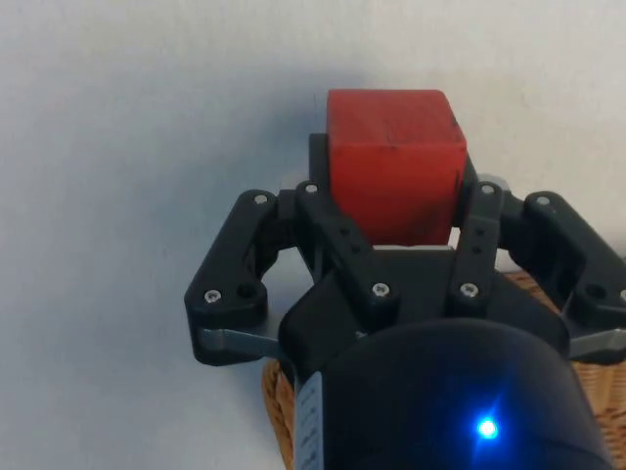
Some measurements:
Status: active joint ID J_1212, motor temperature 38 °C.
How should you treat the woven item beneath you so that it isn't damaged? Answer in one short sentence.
Avoid pressing down on it or snagging its woven strands with the fingers.
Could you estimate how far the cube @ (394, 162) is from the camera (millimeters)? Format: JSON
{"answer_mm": 187}
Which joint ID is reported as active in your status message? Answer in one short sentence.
The active joint ID is J_1212.
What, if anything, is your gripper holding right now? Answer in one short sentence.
I'm holding a red cube between my fingers.
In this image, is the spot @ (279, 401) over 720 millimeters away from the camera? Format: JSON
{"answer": false}
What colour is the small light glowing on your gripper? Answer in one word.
Blue
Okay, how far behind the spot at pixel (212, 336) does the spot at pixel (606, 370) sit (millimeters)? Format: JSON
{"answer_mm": 270}
